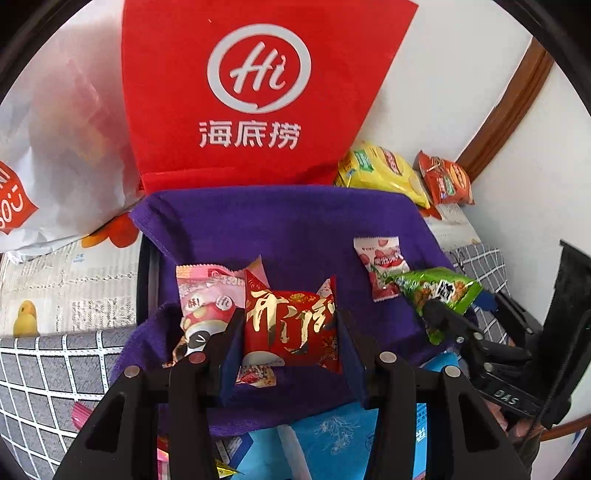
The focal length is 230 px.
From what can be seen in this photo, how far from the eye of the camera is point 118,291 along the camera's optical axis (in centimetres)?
16.5

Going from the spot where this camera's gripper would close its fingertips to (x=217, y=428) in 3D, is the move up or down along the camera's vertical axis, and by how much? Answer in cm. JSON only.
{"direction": "down", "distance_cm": 7.0}

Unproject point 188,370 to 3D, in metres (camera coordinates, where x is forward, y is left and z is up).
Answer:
(0.066, 0.036, -0.039)

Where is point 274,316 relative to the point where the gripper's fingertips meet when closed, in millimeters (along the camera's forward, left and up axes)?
(-28, 8, 7)

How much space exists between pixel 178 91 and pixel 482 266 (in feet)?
1.674

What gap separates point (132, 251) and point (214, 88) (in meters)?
0.173

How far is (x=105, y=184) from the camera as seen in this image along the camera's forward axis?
16.5 centimetres

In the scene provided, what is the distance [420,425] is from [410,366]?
100mm

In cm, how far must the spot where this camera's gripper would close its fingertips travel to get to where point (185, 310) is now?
7.2

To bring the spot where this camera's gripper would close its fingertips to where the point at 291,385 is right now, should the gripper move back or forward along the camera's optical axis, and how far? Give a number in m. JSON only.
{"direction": "forward", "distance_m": 0.025}

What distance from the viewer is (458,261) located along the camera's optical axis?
0.293m

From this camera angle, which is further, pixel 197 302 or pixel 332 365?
pixel 197 302

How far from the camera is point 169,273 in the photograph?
177mm

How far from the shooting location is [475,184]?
453 millimetres

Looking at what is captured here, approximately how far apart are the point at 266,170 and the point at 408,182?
0.243 meters

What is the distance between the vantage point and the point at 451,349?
0.175 meters

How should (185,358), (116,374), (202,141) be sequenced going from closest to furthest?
(185,358), (116,374), (202,141)

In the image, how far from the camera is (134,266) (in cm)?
18.4

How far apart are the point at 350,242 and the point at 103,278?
26.8 centimetres

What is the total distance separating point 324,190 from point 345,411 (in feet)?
0.713

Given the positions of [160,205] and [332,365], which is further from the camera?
[160,205]

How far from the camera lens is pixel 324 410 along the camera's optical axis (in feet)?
0.406

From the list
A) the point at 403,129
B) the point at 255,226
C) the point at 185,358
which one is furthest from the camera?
the point at 403,129

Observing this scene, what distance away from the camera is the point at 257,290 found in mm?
110

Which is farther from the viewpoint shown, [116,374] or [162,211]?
[162,211]

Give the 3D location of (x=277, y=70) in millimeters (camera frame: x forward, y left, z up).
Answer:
(137, 11, 150)

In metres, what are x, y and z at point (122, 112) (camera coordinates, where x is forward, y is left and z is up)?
(0.154, 0.181, 0.155)
